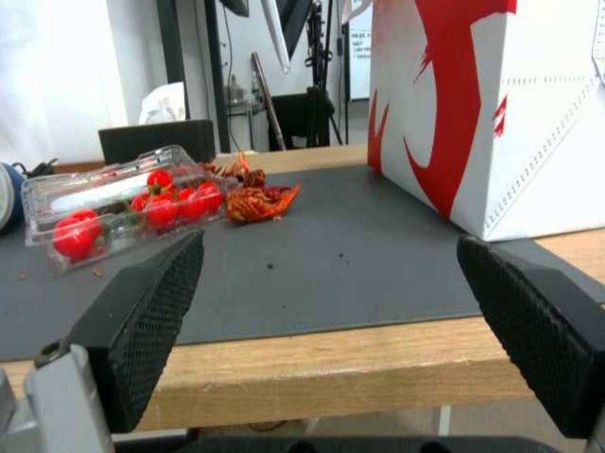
range point (354, 116) to point (44, 318) (meters): 2.699
distance camera to point (527, 199) (meters): 0.251
point (455, 242) distance from lens (meters): 0.267
more distant: point (44, 318) or point (145, 303): point (44, 318)
point (17, 145) depth value (meters): 0.789
3D distance between point (527, 199) and point (138, 183) (meters): 0.464
point (138, 183) z-depth (meters): 0.438
sensor-to-point (354, 116) distance (meters): 2.723
